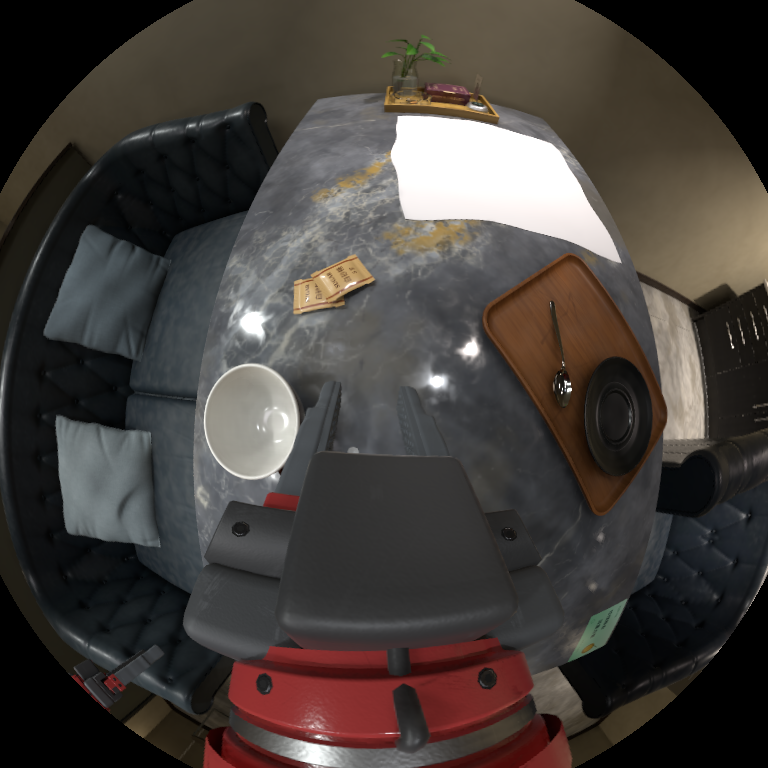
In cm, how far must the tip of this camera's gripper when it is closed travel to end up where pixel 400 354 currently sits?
12.2

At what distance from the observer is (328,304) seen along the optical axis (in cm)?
28.7

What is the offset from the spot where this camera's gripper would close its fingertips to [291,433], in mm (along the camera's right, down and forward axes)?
(-90, 46, 93)

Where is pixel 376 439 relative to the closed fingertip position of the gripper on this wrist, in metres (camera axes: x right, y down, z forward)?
(0.001, 0.051, 0.099)

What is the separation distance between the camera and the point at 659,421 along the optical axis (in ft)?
0.79

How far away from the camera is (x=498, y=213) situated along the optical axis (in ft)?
1.02

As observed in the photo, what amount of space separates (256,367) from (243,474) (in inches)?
3.87

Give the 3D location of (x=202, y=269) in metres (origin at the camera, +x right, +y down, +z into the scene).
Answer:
(-0.632, -0.398, 0.682)

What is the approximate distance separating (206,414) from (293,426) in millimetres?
94

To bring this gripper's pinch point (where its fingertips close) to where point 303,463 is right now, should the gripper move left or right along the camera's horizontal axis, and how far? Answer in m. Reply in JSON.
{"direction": "left", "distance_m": 0.020}

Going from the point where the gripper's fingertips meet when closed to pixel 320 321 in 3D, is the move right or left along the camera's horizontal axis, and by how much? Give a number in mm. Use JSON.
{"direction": "left", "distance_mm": 65}

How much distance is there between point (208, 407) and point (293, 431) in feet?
0.31

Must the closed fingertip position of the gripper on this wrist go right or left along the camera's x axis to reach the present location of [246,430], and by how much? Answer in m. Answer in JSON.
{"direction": "left", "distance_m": 0.143}

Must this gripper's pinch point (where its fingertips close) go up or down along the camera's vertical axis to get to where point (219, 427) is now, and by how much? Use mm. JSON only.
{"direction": "down", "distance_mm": 37}

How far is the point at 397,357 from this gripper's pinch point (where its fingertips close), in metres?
0.12

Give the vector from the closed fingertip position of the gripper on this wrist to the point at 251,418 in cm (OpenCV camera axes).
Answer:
(-13.9, 3.1, 9.4)

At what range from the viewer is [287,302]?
0.978 ft

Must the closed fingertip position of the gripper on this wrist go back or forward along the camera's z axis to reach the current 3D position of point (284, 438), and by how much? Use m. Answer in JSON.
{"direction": "forward", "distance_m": 0.094}

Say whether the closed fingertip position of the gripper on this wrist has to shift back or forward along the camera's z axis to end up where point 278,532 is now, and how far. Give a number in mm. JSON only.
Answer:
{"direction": "back", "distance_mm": 118}

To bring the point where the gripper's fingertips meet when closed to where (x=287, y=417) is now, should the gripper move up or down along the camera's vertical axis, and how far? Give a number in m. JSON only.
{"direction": "down", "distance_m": 0.029}
